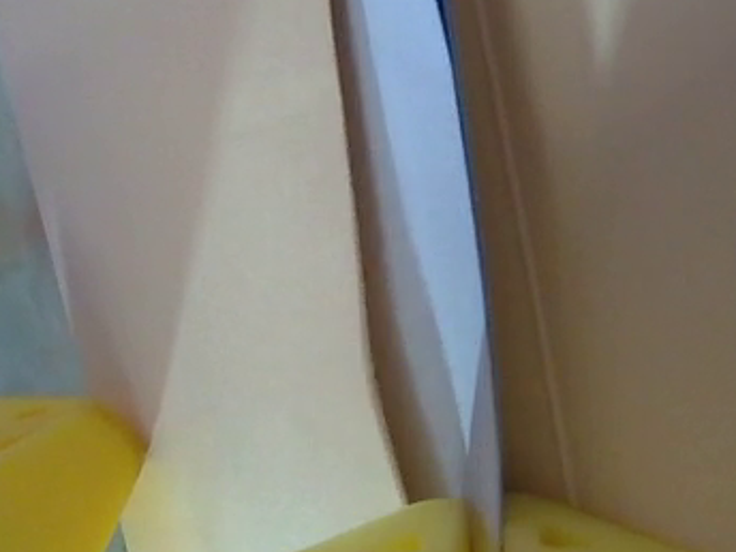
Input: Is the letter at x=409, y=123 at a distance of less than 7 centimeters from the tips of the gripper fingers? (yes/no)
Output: yes
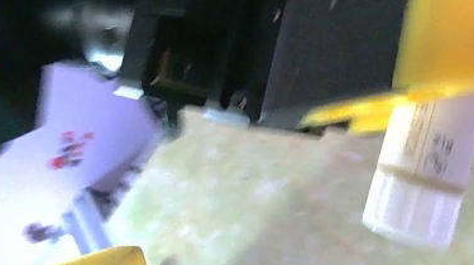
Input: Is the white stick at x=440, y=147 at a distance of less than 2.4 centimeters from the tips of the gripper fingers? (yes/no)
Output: no
